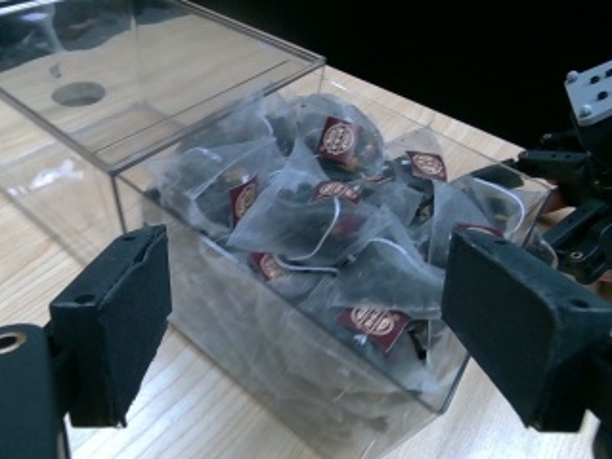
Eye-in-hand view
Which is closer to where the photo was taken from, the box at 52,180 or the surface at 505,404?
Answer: box at 52,180
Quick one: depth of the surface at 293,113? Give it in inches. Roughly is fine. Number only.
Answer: 9
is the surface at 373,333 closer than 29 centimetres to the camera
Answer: yep
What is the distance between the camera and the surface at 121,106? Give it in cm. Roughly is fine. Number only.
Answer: 37
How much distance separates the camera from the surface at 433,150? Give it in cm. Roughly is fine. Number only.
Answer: 23
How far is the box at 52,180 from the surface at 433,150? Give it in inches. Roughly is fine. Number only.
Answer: 8
